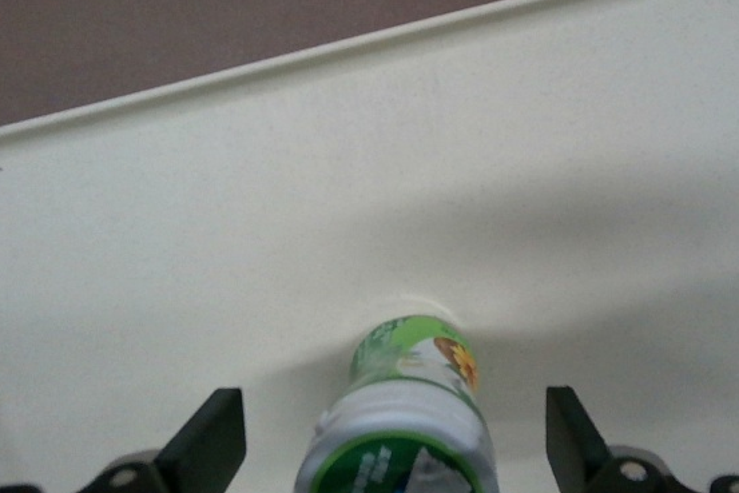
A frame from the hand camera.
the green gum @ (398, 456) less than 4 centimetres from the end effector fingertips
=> yes
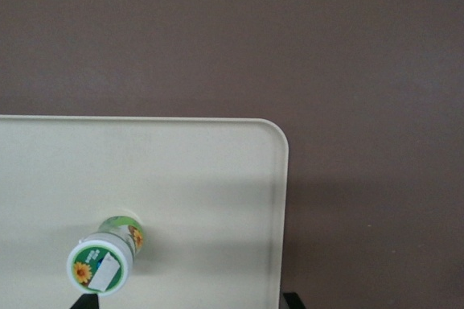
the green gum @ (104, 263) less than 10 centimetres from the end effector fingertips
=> no
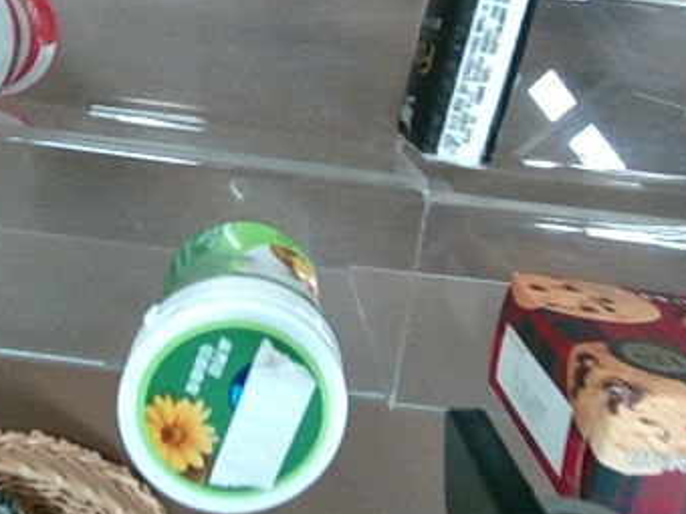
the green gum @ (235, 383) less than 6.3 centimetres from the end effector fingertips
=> yes
